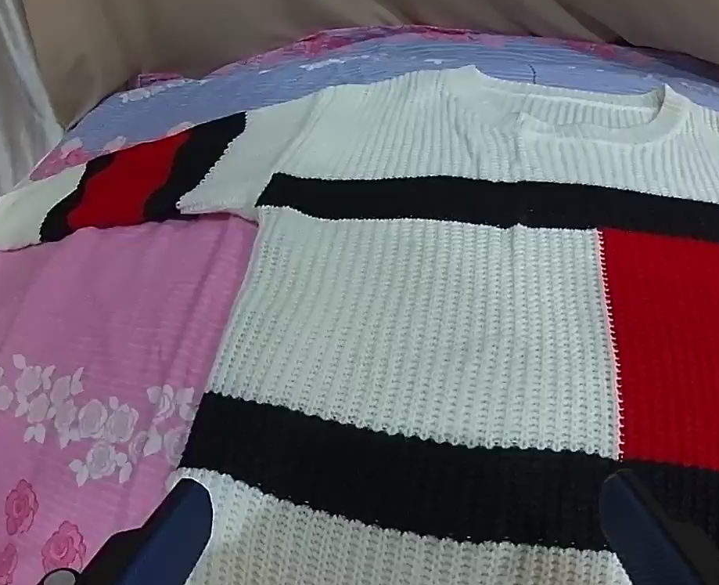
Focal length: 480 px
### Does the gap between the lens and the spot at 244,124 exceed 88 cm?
no

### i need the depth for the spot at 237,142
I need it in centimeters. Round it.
42 cm

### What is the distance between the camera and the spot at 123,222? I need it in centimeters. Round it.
39 cm

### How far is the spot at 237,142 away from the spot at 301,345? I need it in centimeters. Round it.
24 cm

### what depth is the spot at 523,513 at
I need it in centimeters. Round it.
19 cm

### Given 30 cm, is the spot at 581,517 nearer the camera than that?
yes

